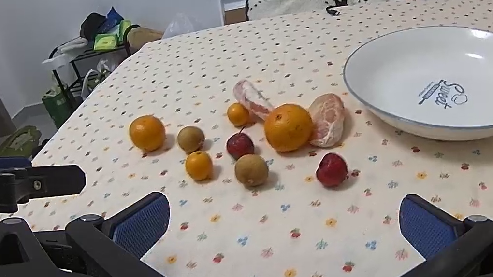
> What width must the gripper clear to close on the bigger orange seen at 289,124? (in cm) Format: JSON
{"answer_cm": 4.1}
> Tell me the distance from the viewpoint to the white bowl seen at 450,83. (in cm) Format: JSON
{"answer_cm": 35.0}
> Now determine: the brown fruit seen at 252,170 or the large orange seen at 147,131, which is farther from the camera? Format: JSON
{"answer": "large orange"}
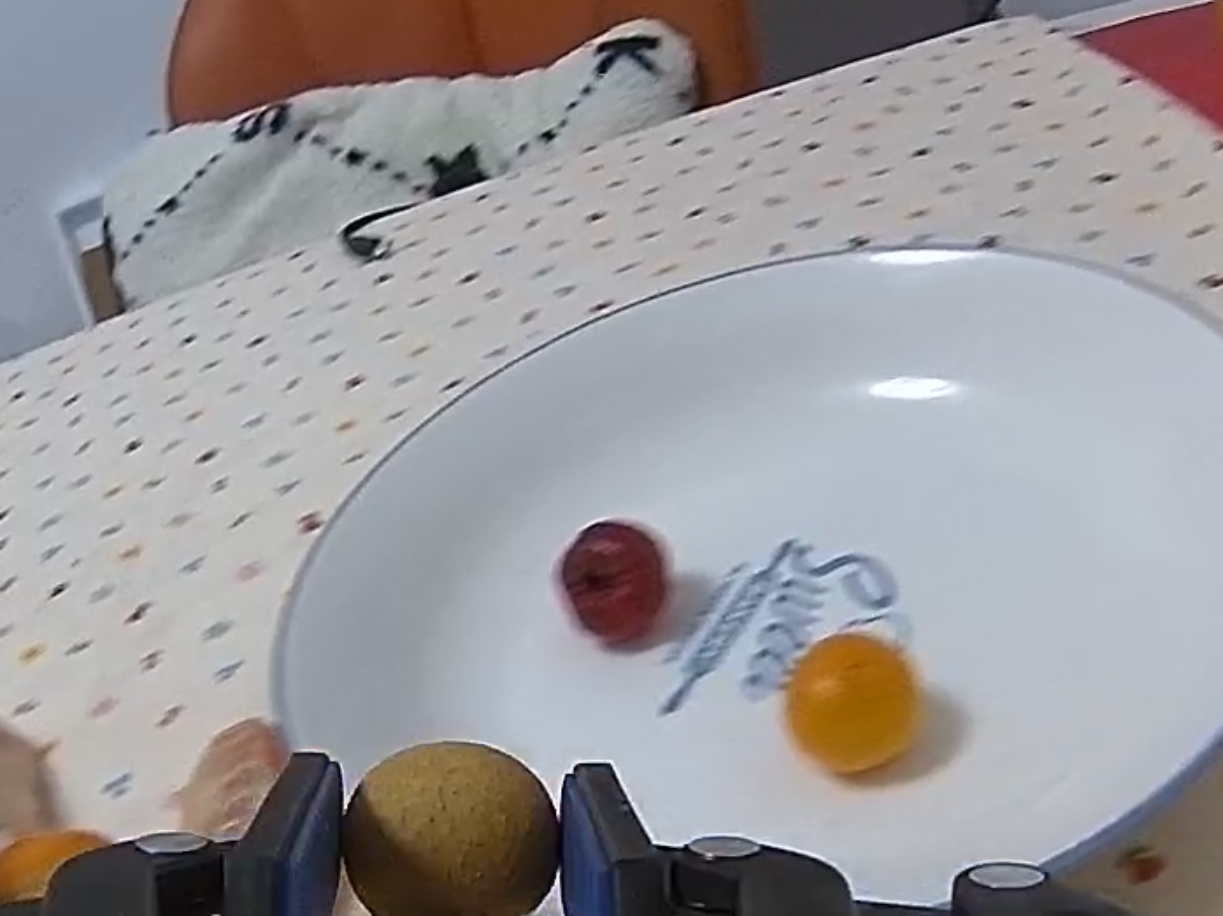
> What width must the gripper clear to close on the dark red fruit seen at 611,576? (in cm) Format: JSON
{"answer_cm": 2.2}
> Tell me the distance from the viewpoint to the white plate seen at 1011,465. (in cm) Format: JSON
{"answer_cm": 27.0}
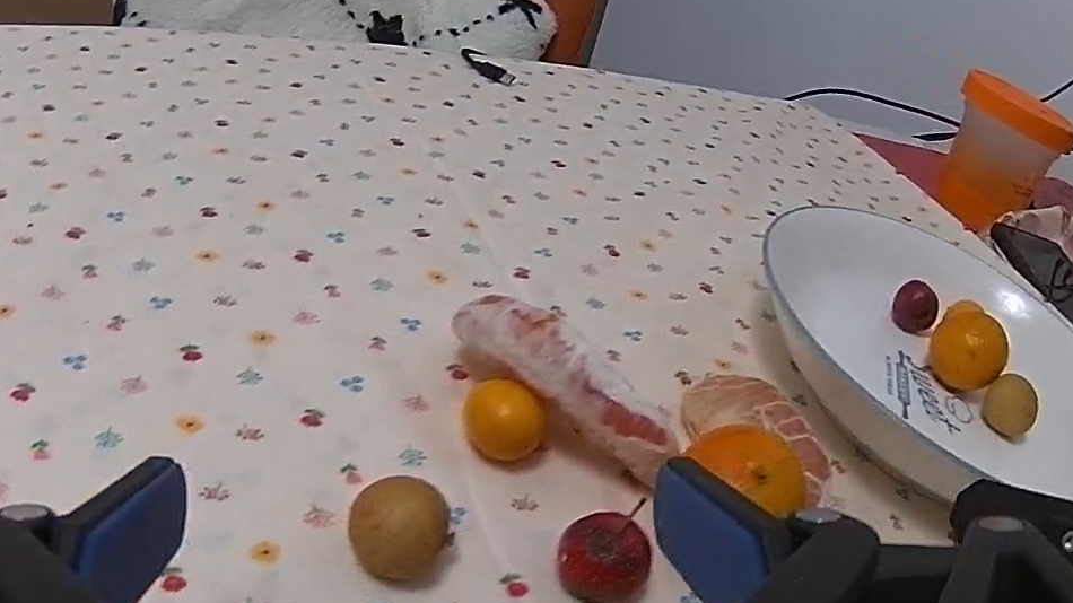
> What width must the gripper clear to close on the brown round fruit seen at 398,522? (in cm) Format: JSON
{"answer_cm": 2.5}
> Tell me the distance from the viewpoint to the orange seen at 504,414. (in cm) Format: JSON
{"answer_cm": 24.3}
